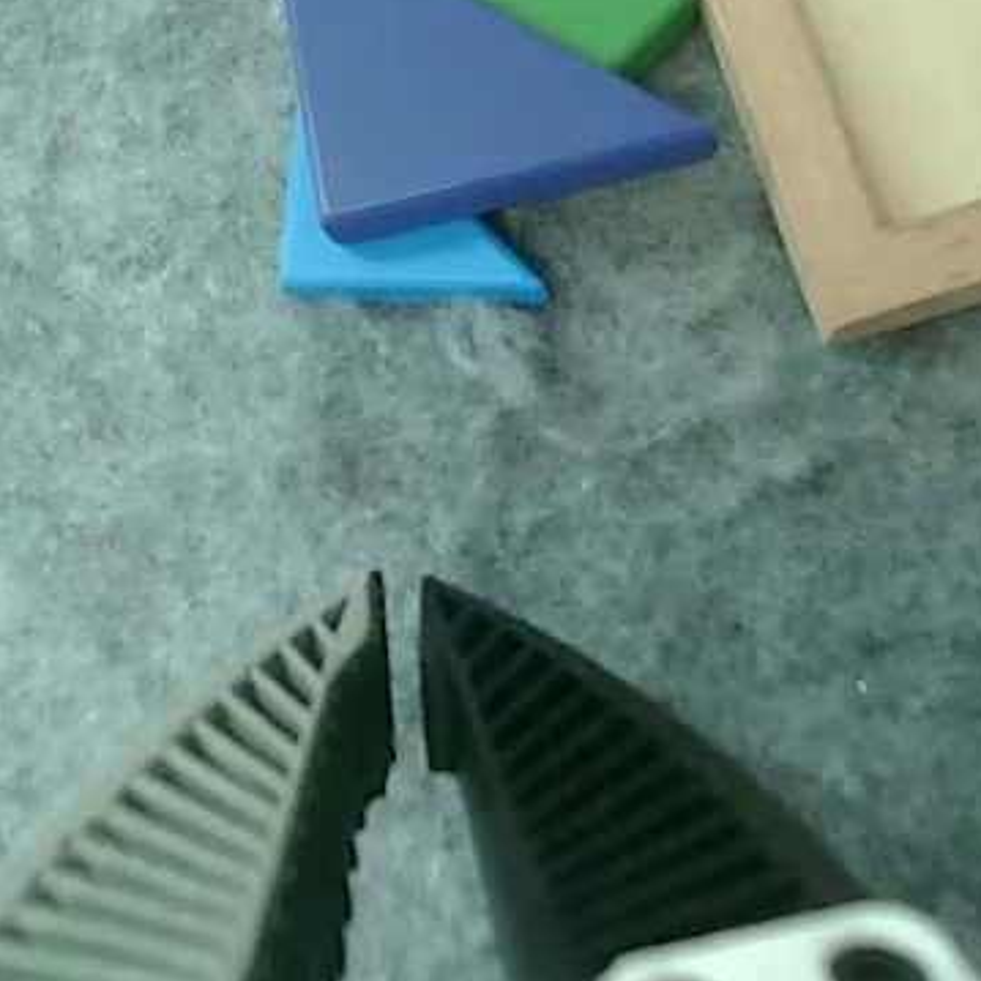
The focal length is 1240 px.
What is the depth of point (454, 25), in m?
0.144
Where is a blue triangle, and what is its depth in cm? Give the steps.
Location: (446, 110)
Edge pixels: (376, 235), (499, 13)
Span in pixels = √((499 - 376)² + (235 - 13)²) = 254 px
True span ≈ 2.9 cm
Distance = focal length · true span / span in pixels = 1240 · 2.9 / 254 = 14.2 cm
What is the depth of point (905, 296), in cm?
14.2
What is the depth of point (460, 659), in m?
0.114
